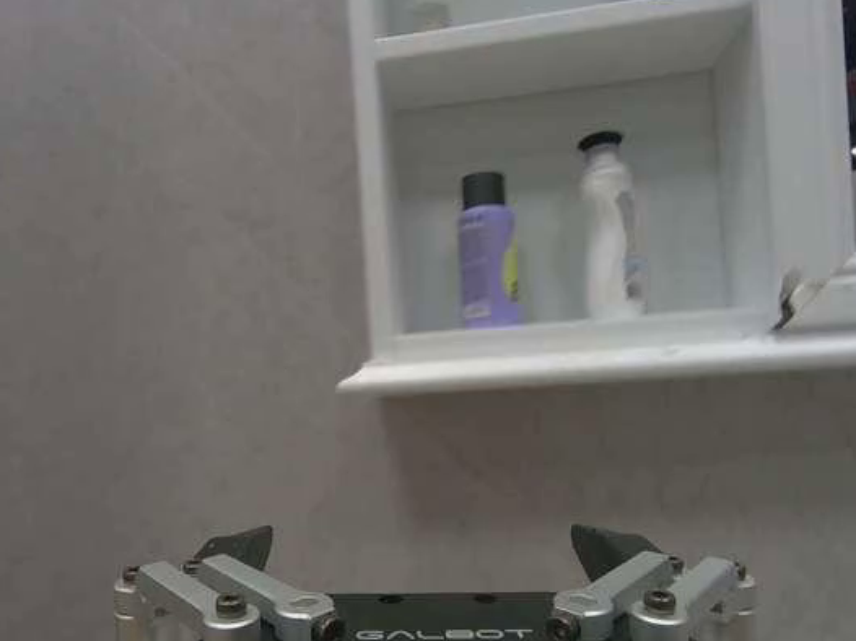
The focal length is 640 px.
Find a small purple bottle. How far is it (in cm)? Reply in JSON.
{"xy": [487, 220], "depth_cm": 42.2}
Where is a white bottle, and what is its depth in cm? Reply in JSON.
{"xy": [612, 264], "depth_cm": 41.4}
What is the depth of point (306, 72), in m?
0.506
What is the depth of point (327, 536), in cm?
54.5
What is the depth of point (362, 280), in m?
0.516
